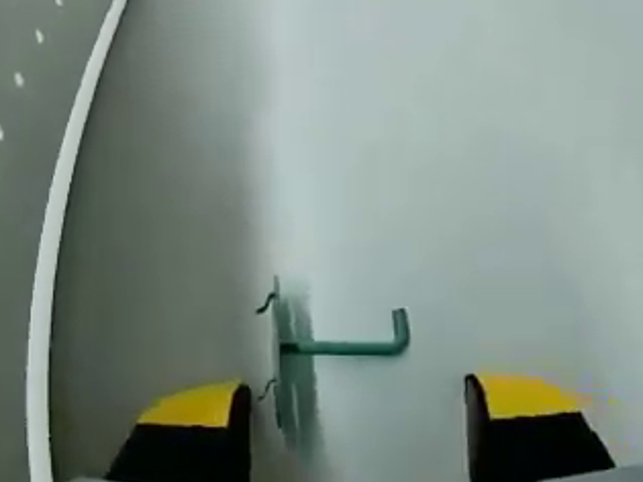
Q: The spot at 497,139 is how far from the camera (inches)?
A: Approximately 6.2 in
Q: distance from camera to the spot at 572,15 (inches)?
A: Approximately 7.3 in
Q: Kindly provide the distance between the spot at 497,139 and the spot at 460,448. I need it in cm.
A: Approximately 11.6 cm
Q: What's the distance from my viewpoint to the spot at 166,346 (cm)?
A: Approximately 13.9 cm
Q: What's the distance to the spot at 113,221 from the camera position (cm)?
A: Approximately 16.0 cm
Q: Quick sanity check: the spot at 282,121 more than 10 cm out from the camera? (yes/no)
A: Yes
